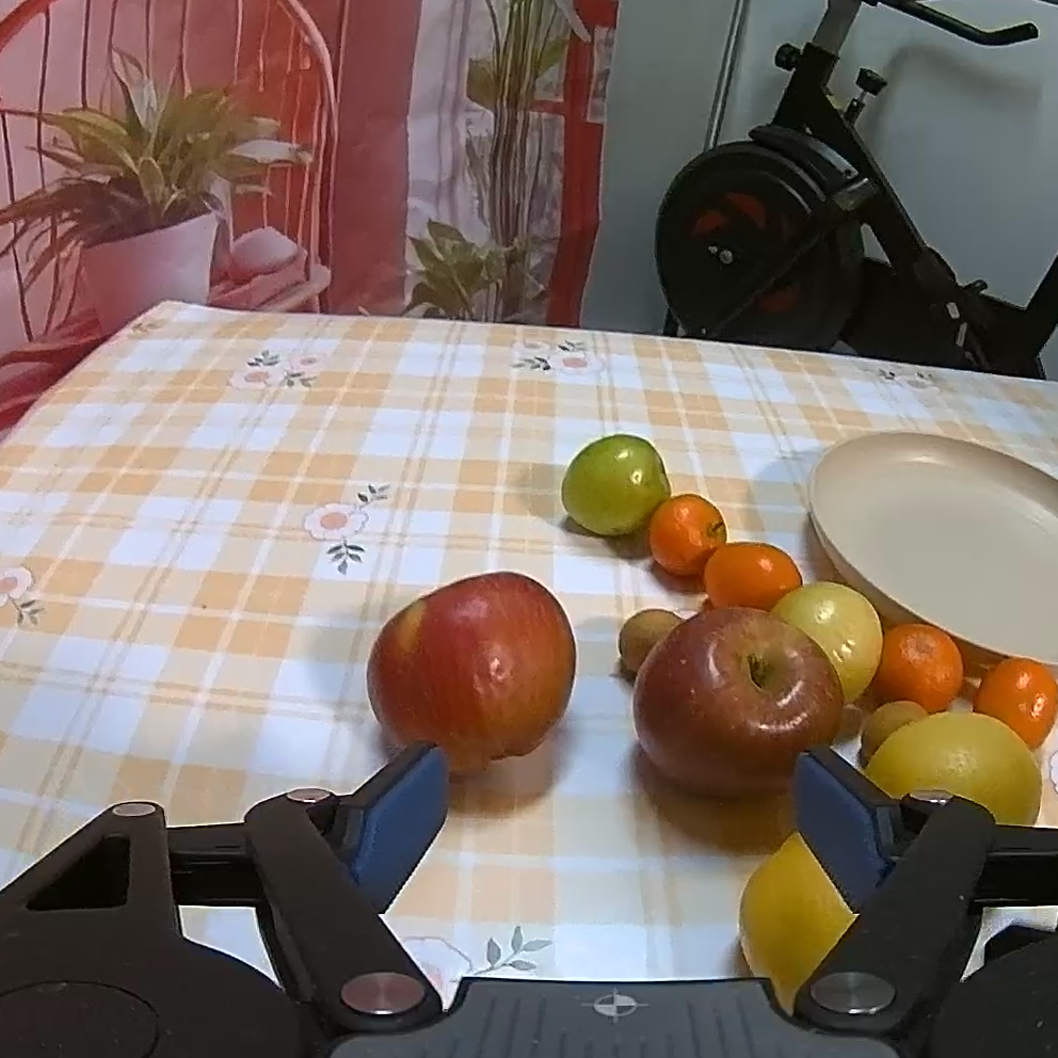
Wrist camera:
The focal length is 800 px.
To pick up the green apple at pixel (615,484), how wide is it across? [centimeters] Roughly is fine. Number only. 4
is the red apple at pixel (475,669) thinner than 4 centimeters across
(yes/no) no
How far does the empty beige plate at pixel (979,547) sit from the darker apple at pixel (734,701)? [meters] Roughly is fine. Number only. 0.23
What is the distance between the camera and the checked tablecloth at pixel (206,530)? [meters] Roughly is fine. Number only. 0.34
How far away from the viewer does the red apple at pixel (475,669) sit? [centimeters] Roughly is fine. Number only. 23
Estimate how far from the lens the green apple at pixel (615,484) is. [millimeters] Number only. 346
